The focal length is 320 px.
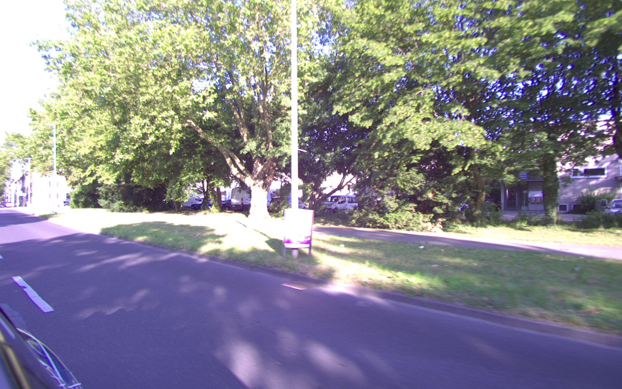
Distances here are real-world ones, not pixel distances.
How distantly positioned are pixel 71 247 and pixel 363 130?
1850 cm

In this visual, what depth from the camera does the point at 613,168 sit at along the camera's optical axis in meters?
27.9

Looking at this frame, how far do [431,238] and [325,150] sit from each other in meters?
15.1

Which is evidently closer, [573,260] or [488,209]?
[573,260]

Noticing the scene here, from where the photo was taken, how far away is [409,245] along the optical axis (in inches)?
333

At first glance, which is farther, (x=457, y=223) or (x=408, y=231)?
(x=457, y=223)

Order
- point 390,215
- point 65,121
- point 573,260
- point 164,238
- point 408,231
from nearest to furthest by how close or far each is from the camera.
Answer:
point 573,260 < point 164,238 < point 408,231 < point 390,215 < point 65,121

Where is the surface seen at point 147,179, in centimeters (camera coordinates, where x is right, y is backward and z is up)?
(-1510, -2981, 135)

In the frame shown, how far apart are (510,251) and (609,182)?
29.5 metres

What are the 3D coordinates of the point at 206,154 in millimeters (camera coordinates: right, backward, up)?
(-9742, -30138, 3653)

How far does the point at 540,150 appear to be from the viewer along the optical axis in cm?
1216

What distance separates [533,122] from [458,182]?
372 centimetres

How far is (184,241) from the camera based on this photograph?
994 centimetres

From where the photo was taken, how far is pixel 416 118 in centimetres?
1058

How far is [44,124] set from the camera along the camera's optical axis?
32.9 metres

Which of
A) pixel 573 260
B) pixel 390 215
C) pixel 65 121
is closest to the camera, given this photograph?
pixel 573 260

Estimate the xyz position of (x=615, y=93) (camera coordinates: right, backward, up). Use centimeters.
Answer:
(1291, -1392, 416)

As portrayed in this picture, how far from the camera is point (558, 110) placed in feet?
42.6

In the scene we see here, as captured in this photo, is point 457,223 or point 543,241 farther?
point 457,223

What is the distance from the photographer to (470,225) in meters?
15.4

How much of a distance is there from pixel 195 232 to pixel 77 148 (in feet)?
97.1

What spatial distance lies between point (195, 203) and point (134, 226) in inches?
997

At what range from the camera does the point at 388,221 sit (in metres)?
15.3
